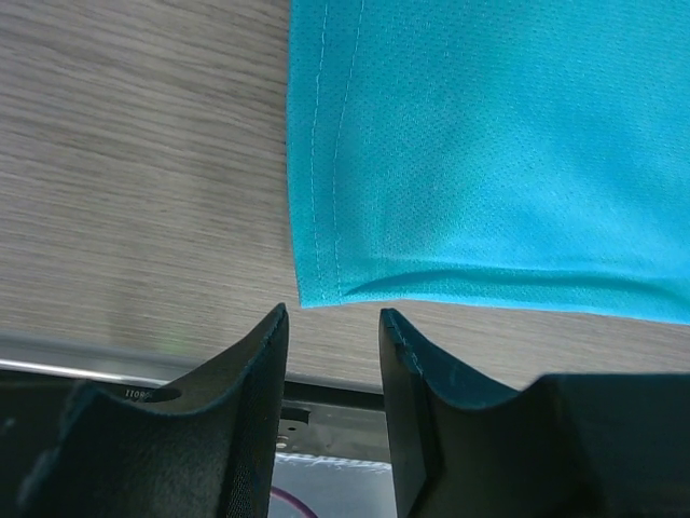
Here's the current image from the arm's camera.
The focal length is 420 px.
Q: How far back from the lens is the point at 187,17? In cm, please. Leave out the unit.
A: 9.8
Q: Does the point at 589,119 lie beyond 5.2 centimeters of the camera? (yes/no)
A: yes
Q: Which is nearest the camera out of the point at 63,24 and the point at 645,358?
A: point at 63,24
